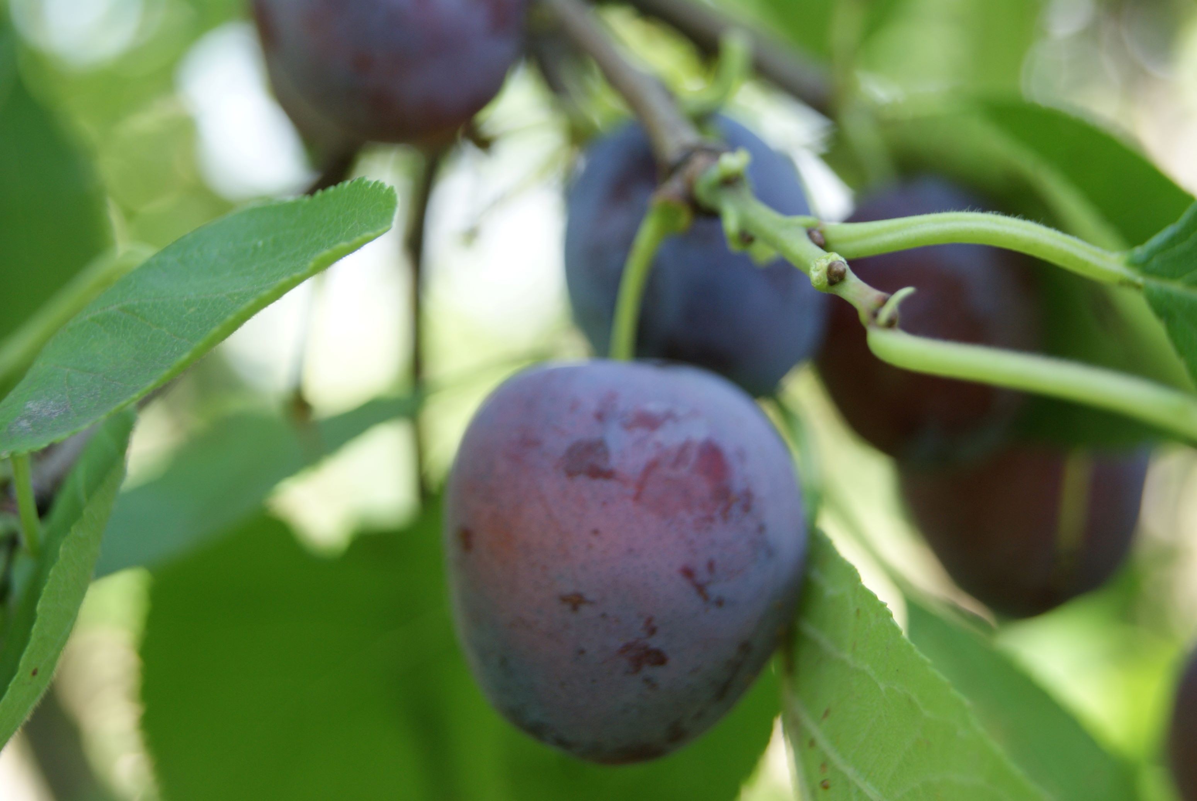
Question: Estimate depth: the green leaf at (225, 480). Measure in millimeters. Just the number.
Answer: 194

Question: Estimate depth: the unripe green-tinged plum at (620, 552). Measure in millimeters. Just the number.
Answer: 143

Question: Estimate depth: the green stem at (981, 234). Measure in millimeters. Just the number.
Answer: 132

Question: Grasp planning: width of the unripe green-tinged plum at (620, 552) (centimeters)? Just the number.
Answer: 3.5

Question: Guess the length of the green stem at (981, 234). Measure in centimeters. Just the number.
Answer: 2.8

